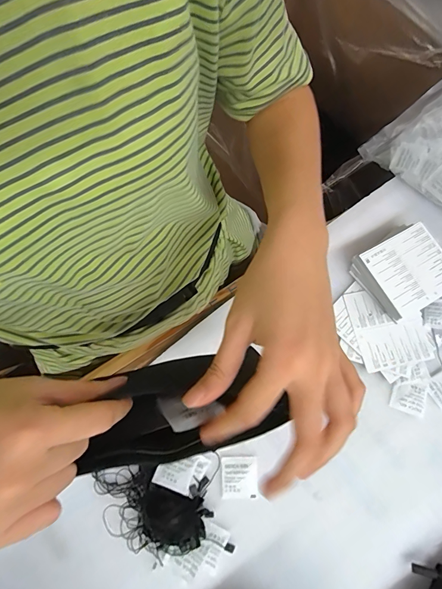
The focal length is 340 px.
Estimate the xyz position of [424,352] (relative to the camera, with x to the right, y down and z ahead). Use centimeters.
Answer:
(25.6, 7.1, 42.4)

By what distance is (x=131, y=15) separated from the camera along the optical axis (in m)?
0.17

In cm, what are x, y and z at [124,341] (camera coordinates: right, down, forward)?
(-10.8, 5.1, 39.9)

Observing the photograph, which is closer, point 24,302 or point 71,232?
point 71,232

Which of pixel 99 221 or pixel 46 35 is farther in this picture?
pixel 99 221

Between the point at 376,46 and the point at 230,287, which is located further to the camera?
the point at 376,46

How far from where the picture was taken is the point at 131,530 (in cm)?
39.1

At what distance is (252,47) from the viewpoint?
246mm

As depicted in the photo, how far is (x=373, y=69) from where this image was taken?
83.4 cm

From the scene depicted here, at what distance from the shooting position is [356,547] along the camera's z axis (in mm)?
383

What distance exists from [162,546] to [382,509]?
0.24 metres

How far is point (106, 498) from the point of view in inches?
15.79

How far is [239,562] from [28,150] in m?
0.43

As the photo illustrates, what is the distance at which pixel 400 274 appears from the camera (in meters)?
0.41

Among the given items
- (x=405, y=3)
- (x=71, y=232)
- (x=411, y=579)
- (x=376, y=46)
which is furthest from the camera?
(x=376, y=46)

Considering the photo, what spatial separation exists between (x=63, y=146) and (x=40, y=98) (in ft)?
0.09

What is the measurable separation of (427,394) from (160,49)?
449mm

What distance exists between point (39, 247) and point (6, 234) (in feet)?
0.07

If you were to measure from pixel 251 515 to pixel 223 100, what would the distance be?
1.433 feet

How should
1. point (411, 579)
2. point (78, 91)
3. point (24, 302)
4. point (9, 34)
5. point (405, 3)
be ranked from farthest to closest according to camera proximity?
point (405, 3) > point (411, 579) > point (24, 302) > point (78, 91) > point (9, 34)

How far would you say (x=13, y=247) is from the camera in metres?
0.23

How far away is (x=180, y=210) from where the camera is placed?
29.8 centimetres

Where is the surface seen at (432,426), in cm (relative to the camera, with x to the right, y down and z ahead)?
(25.4, 15.7, 41.1)
